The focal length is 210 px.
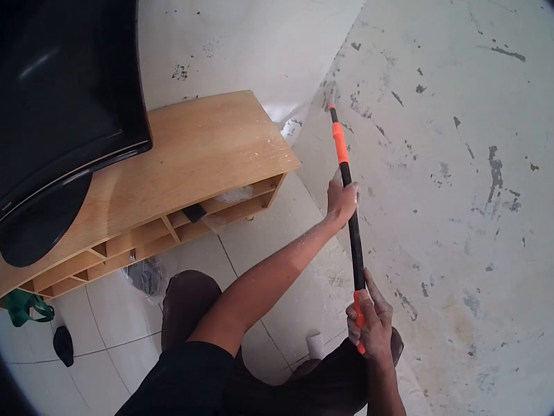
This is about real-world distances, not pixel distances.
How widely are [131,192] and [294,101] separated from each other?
0.59m

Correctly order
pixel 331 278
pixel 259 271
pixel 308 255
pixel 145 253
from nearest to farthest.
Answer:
pixel 259 271
pixel 308 255
pixel 145 253
pixel 331 278

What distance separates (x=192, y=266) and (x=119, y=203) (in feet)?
1.16

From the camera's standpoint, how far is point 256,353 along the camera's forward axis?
600mm

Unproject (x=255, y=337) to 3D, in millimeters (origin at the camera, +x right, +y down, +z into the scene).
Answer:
(-82, 432, 619)

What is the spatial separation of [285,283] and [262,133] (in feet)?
1.12

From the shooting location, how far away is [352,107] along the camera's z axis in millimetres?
579

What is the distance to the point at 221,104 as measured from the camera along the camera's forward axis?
505mm

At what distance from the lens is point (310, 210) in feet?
2.97

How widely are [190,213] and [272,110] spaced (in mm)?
448

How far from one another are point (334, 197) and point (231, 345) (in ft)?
1.09

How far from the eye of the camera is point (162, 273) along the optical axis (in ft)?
1.82

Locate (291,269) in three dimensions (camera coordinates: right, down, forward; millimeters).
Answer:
(24, 102, 345)

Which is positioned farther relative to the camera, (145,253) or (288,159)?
(145,253)

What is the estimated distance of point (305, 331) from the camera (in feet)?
2.14

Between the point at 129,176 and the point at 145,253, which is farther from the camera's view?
the point at 145,253

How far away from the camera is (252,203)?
673 millimetres

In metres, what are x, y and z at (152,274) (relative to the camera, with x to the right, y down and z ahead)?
(-0.386, 0.200, 0.549)

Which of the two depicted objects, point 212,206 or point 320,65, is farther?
point 320,65

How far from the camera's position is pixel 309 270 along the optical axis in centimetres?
77.4

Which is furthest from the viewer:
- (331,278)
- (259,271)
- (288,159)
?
(331,278)

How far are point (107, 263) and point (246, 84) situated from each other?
0.68 meters

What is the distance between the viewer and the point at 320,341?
0.64 meters
